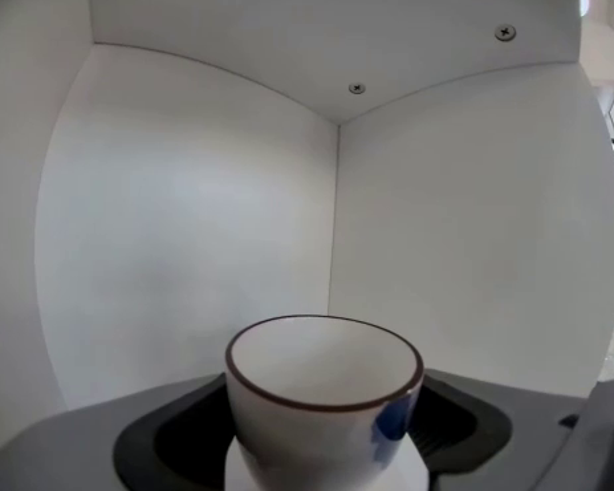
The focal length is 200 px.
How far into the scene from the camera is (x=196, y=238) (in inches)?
5.66

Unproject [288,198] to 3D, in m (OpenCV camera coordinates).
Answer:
(-0.018, -0.045, 0.193)

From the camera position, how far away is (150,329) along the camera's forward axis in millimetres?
119

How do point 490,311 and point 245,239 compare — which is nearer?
point 490,311

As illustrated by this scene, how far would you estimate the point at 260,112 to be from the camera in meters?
0.170

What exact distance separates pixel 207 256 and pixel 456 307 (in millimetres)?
192

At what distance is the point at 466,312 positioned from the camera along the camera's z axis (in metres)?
0.112

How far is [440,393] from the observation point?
62 mm

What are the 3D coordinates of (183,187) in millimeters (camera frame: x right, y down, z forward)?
(-91, -45, 137)

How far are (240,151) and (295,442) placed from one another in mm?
194

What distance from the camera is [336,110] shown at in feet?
0.671

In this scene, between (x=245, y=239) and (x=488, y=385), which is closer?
(x=488, y=385)

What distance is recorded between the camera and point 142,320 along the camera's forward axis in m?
0.116

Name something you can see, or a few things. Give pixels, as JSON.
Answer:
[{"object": "white cup", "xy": [320, 406]}]

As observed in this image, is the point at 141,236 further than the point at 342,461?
Yes

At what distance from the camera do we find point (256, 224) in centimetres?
17.4

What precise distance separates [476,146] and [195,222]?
0.218 metres

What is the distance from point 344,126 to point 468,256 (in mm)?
199
